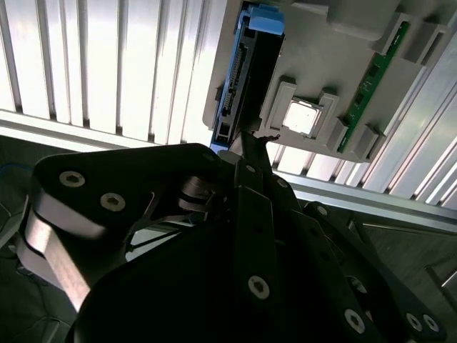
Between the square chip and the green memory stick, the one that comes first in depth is the green memory stick.
